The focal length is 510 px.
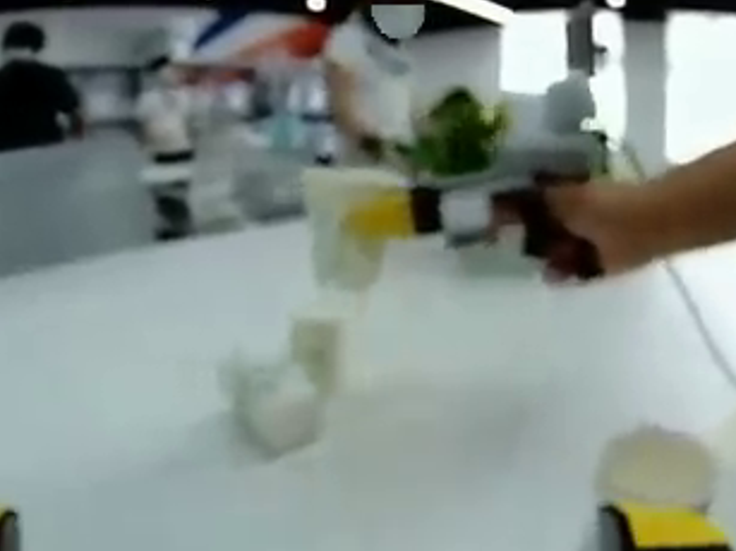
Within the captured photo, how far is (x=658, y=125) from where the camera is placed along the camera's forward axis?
4826 millimetres

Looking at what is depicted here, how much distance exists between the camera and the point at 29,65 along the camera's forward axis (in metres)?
1.83

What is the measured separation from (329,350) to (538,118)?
0.26 metres

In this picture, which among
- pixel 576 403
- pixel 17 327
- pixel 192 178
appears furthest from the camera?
pixel 192 178

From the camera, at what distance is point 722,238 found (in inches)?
12.49

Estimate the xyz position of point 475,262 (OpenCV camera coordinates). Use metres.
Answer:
(0.209, -0.026, 0.976)

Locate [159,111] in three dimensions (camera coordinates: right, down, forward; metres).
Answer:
(-1.818, -1.493, 4.141)

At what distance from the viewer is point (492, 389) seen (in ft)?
1.67

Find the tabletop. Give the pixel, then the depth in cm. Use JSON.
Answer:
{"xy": [197, 547], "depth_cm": 28.6}

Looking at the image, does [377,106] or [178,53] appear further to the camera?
[178,53]

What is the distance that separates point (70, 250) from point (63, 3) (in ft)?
14.85

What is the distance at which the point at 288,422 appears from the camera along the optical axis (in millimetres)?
389

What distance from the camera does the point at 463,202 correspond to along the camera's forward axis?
13.13 inches

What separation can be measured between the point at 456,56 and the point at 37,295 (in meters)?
6.46

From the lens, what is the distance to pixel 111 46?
14.215ft

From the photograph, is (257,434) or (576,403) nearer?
(257,434)

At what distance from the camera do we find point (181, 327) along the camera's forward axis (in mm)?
644

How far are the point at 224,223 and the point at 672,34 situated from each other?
200.77 inches
